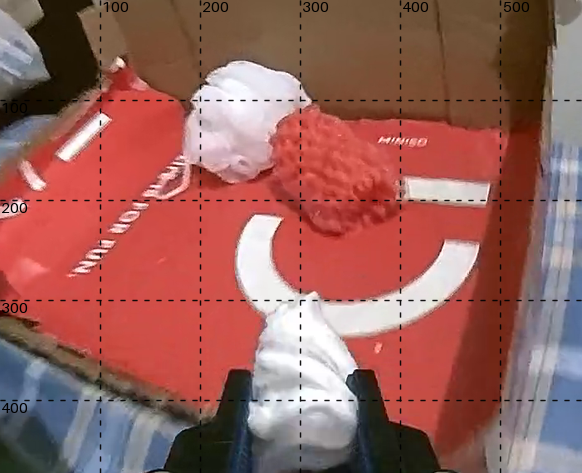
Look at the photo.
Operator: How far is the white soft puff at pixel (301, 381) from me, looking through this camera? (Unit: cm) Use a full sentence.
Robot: The z-distance from the camera to the white soft puff at pixel (301, 381) is 10.6 centimeters.
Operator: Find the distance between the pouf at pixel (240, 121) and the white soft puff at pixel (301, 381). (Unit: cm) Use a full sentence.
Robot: The segment joining the pouf at pixel (240, 121) and the white soft puff at pixel (301, 381) has a length of 24.7 centimeters.
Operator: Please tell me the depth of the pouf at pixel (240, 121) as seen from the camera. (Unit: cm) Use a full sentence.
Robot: The distance from the camera to the pouf at pixel (240, 121) is 32.6 centimeters.
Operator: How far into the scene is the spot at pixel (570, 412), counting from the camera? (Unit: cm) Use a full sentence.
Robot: The spot at pixel (570, 412) is at a depth of 17.9 centimeters.
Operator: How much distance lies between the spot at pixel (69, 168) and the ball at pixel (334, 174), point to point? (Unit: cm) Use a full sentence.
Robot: The distance of the spot at pixel (69, 168) from the ball at pixel (334, 174) is about 23.4 centimeters.
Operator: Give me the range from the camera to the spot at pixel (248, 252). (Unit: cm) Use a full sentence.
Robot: In this image, the depth of the spot at pixel (248, 252) is roughly 29.7 centimeters.
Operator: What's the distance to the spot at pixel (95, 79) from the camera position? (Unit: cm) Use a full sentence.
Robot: Seen from the camera, the spot at pixel (95, 79) lies at a depth of 161.7 centimeters.
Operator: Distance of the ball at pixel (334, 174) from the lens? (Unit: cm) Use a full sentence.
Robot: The ball at pixel (334, 174) is at a depth of 27.1 centimeters.
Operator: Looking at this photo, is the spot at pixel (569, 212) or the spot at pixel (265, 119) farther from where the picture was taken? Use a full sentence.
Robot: Of the spot at pixel (569, 212) and the spot at pixel (265, 119), the one sitting further away is the spot at pixel (265, 119).
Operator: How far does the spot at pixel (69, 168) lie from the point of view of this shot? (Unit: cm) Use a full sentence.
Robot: The picture puts the spot at pixel (69, 168) at a depth of 38.7 centimeters.
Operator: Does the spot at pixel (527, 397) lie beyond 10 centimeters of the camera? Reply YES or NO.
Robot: YES
